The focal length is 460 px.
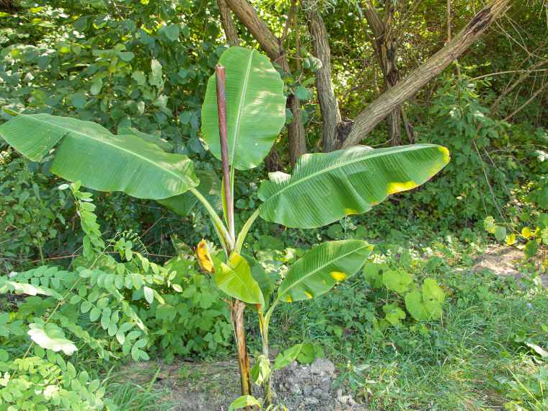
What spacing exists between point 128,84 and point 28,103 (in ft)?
2.98

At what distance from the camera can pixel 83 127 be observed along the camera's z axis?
269cm

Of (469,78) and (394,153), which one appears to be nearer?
(394,153)

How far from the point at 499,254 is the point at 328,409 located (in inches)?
133

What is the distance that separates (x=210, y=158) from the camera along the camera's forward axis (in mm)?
4304

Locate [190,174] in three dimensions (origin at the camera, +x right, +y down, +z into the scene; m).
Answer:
(-0.47, -0.17, 2.62)

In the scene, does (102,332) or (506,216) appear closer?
(102,332)

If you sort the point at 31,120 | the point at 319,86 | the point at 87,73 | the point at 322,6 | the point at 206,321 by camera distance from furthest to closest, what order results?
the point at 319,86 > the point at 322,6 > the point at 87,73 > the point at 206,321 > the point at 31,120

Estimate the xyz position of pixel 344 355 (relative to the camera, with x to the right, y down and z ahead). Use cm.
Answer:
(49, 104, 323)

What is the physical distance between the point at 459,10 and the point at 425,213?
3.27 metres

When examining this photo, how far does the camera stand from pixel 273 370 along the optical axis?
2971 millimetres

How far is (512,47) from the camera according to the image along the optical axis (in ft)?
23.2

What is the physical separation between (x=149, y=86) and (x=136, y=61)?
1.73ft

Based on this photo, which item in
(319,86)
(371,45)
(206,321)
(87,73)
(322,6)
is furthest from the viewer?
(371,45)

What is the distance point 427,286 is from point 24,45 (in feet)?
12.3

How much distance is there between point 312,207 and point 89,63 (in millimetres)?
2708

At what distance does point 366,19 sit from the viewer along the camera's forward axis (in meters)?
5.89

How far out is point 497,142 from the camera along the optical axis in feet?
21.1

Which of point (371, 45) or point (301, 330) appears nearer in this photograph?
point (301, 330)

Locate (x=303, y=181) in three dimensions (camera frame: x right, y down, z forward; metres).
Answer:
(0.17, -0.14, 2.70)

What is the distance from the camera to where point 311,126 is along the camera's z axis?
6427 millimetres

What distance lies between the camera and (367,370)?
121 inches

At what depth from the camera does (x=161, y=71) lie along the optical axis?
382cm
